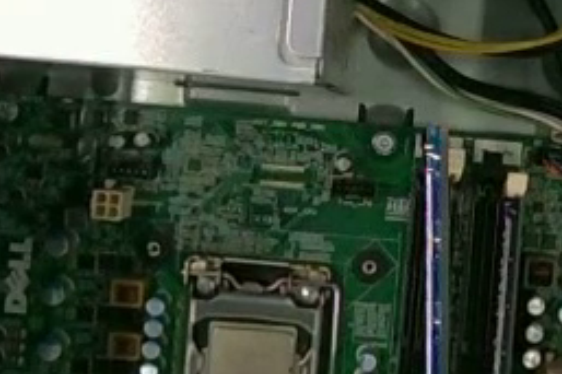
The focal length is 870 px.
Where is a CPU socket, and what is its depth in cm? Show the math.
Pixel: (254, 348)
Opposite edges: (186, 353), (317, 363)
Apparent span = √((317 - 186)² + (363 - 353)²) = 131 px
Actual span ≈ 4.4 cm
Distance = focal length × actual span / apparent span = 870 × 4.4 / 131 = 29.2 cm
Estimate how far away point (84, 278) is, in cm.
29.9
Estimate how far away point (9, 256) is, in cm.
29.9
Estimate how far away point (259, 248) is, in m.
0.30
